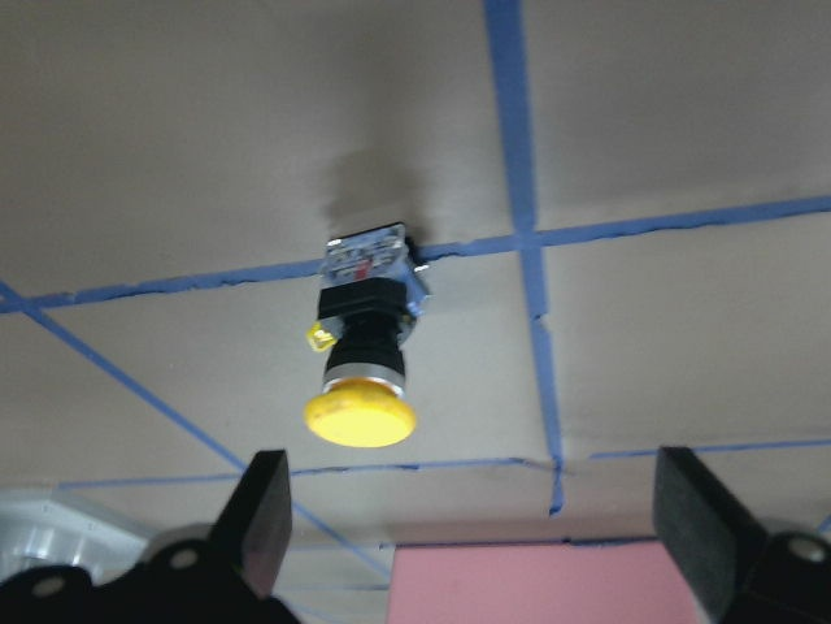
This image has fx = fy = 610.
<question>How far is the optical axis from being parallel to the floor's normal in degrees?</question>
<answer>56</answer>
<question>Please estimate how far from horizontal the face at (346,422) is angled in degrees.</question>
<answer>4</answer>
